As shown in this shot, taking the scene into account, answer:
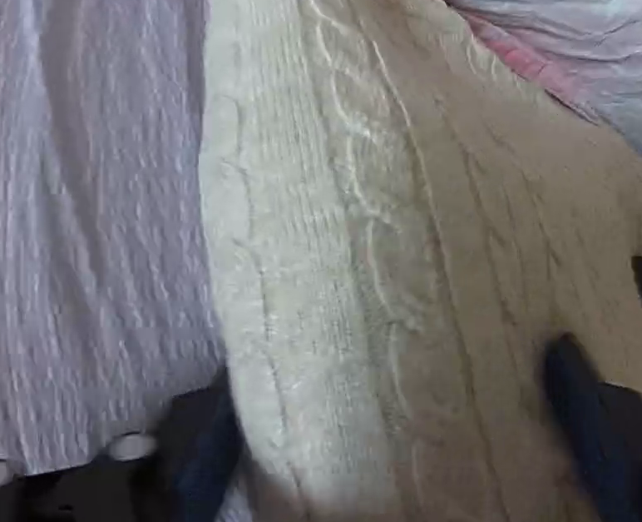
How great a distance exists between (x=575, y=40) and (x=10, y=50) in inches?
11.05

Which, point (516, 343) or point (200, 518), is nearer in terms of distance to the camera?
point (200, 518)

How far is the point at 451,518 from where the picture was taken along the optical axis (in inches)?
3.22

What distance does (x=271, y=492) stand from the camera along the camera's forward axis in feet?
0.29

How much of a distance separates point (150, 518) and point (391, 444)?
43 millimetres

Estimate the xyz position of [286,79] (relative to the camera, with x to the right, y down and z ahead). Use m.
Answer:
(-0.008, -0.040, 0.108)

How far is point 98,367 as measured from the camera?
10.3 centimetres

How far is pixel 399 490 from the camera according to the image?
81 mm

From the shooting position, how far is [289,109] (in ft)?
0.35

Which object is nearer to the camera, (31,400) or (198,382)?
(31,400)

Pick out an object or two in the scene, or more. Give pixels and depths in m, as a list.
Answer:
- cream knit sweater [379, 258]: 0.095 m

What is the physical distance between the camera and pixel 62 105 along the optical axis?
11.5 cm

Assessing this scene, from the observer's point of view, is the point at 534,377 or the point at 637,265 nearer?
the point at 534,377

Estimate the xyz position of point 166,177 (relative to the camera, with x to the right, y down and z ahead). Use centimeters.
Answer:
(-4.1, -2.1, 12.8)

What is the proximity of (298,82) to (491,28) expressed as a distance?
20.5cm

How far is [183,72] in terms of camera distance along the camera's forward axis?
0.14 m

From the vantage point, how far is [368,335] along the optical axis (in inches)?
3.52
